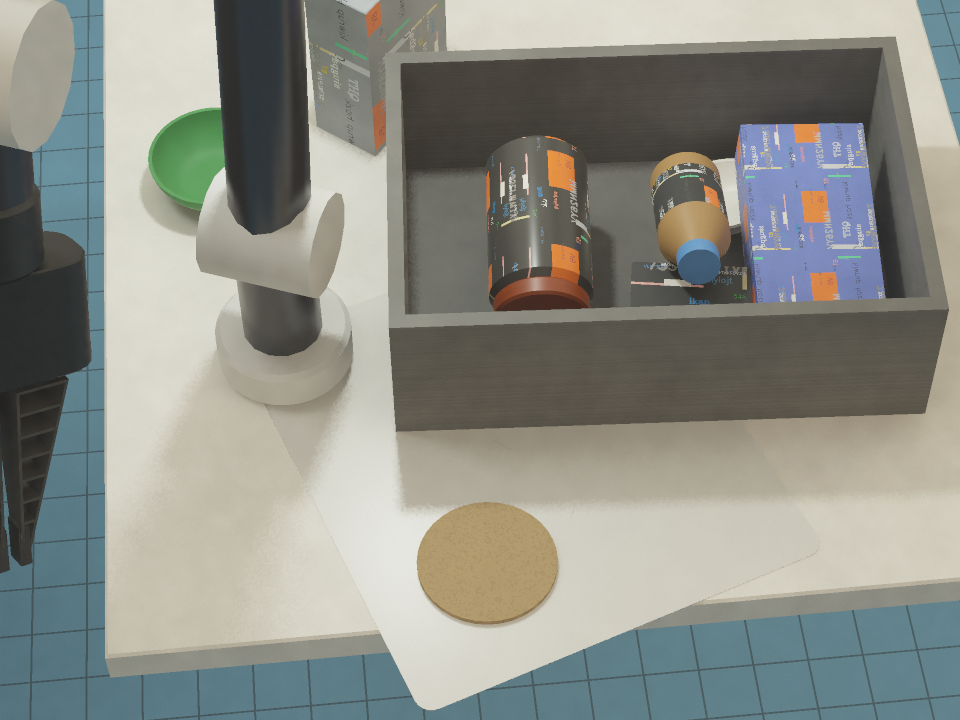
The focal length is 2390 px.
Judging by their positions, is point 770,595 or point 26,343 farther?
point 770,595

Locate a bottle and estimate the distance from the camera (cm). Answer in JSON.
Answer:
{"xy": [690, 215], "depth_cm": 167.8}

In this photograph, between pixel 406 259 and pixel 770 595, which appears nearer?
pixel 770 595

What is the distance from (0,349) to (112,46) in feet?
2.544

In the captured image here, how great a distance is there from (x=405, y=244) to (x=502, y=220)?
7.4 centimetres

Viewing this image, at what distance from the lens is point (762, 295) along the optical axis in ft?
5.523

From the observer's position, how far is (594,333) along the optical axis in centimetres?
162.7

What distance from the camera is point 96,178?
8.981ft

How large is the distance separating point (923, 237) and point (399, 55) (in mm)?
409

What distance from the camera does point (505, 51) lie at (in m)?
1.772

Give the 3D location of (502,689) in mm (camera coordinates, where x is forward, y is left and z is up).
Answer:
(2326, -22, -321)

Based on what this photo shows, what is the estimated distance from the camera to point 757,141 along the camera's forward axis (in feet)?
5.744

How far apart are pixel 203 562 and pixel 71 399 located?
93.8 cm

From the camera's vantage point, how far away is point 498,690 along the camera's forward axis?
2.325m

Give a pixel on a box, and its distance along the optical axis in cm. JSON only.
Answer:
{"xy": [807, 213], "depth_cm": 171.9}

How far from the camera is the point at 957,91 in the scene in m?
2.804

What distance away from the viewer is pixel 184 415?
1722 mm

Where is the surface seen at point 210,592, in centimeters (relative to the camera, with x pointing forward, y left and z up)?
(163.1, 18.4, -15.9)

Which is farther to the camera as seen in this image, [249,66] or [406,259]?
[406,259]
